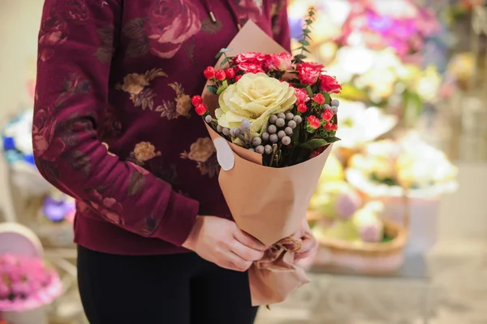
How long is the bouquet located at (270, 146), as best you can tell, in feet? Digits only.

1.3

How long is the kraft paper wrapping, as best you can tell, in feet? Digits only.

1.4

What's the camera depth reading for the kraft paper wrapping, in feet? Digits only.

4.6

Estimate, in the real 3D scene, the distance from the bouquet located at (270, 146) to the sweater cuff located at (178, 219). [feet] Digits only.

0.7

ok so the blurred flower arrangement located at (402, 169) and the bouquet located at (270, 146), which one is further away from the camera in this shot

blurred flower arrangement

